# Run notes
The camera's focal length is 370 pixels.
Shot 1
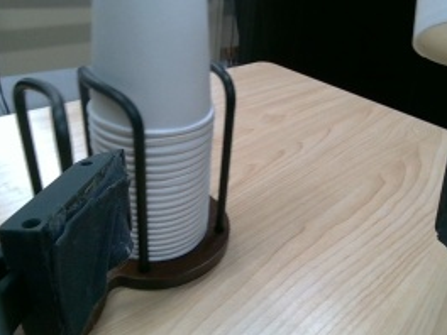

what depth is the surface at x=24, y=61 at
1.41 m

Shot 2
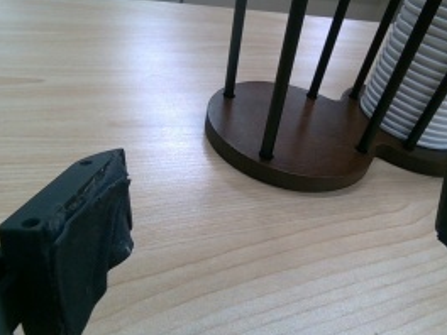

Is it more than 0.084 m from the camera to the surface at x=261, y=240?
yes

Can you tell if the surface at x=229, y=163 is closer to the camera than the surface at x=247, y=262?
no

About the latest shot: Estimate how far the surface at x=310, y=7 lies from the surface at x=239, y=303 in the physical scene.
1.75 m

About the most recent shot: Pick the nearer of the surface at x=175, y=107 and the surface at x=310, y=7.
the surface at x=175, y=107

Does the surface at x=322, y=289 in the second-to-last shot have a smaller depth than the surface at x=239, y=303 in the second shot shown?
no

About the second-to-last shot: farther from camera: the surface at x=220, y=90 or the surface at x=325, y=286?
the surface at x=220, y=90

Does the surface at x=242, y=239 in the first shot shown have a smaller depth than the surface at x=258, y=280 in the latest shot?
no

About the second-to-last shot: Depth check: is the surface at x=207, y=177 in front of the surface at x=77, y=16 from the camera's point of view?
yes

